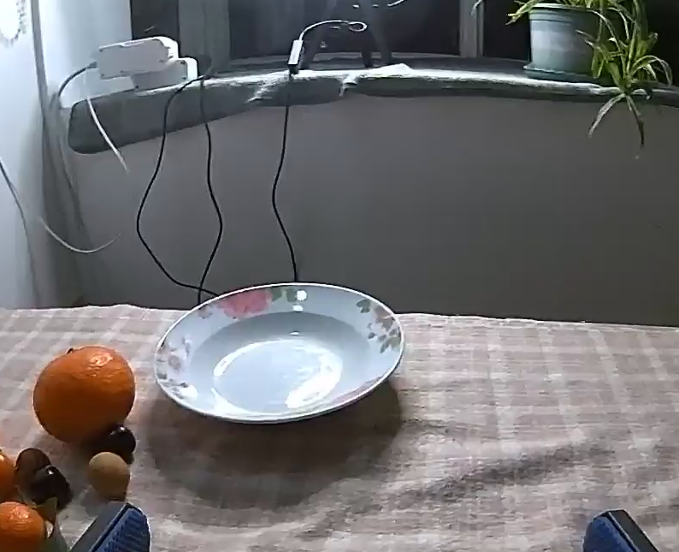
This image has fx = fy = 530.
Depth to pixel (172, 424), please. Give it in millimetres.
Around 341 millimetres

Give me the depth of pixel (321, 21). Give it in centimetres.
Around 74.2 centimetres

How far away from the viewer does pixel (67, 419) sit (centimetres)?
Around 29.6 centimetres

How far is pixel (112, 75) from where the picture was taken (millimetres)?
Around 704 millimetres

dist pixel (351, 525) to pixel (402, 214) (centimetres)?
Around 51.6 centimetres

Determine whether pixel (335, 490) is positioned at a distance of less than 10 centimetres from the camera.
No

